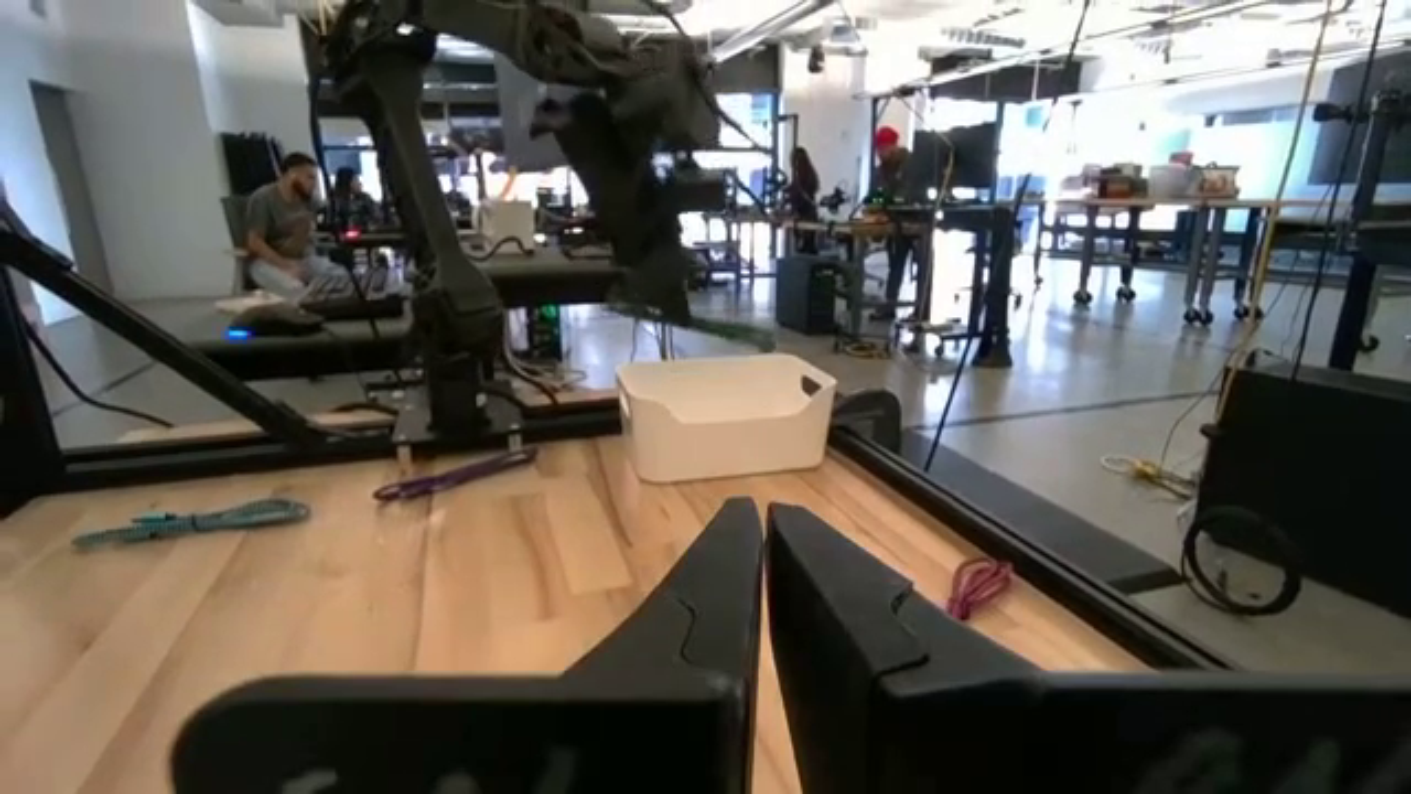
Input: Is the white bin at x=772, y=395 small enough across to fit a 0.32 metres opening?
[A] No [B] Yes
Output: B
